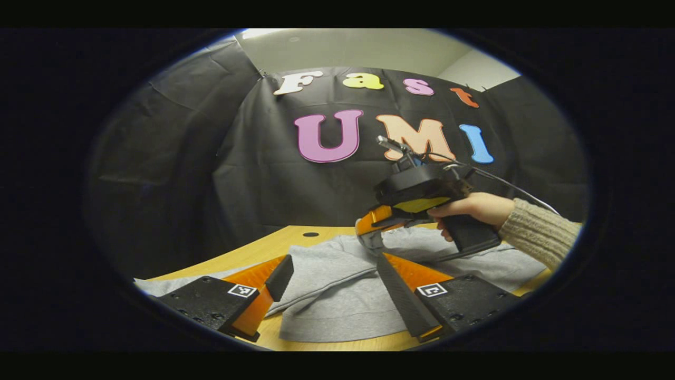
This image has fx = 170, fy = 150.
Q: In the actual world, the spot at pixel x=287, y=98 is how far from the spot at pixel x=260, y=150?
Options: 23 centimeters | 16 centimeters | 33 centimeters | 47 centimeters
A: 33 centimeters
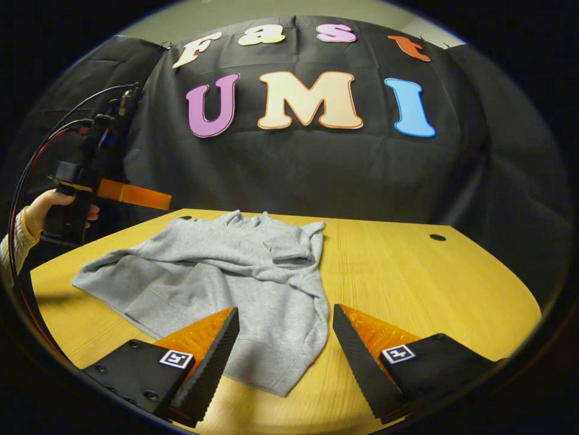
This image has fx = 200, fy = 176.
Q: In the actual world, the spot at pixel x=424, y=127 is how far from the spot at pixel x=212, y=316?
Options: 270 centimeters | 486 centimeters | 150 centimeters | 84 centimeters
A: 84 centimeters
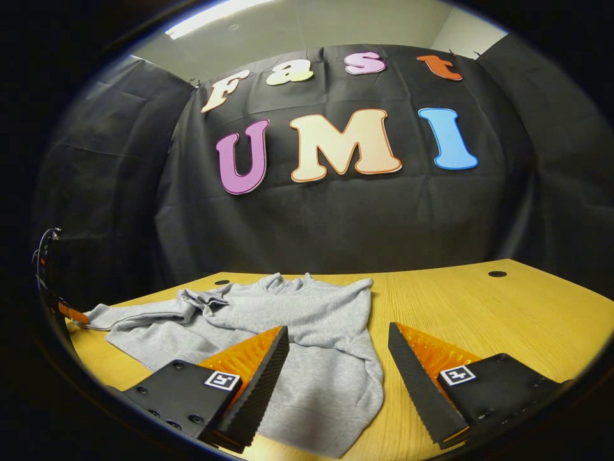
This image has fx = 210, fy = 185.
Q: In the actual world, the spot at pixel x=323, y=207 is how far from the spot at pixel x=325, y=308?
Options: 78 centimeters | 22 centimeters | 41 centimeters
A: 41 centimeters
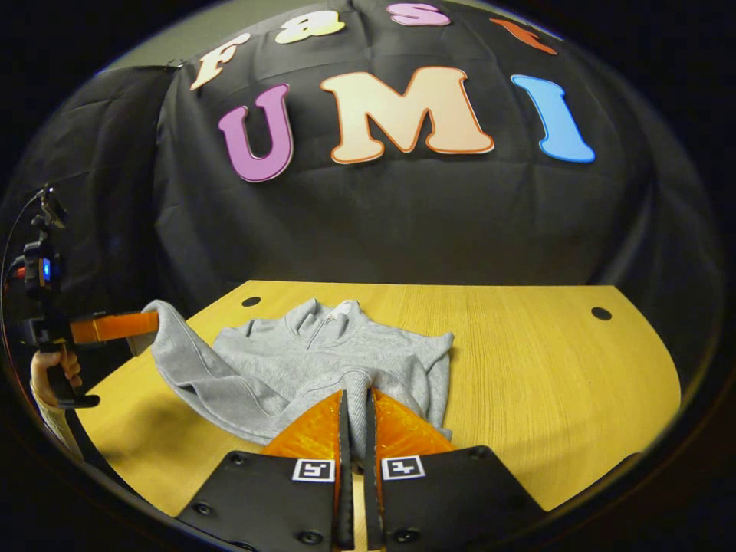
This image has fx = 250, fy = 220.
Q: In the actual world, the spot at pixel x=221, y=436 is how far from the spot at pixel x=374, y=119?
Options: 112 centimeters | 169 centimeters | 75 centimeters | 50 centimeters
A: 75 centimeters
